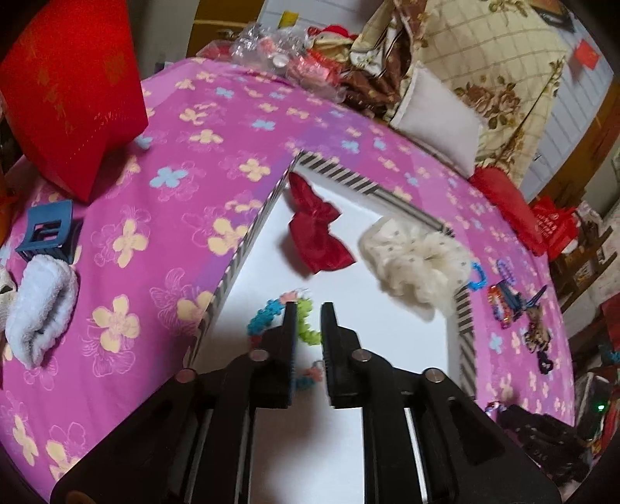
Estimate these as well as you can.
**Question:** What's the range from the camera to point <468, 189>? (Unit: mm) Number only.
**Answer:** 571

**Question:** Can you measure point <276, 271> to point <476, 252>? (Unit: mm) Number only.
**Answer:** 377

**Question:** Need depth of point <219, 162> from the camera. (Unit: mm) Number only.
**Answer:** 255

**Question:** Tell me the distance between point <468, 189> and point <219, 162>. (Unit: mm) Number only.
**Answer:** 667

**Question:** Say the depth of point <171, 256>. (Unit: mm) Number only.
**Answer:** 170

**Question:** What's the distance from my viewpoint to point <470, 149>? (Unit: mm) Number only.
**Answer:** 739

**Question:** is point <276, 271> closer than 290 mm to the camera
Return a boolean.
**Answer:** True

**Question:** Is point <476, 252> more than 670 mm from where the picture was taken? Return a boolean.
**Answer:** False

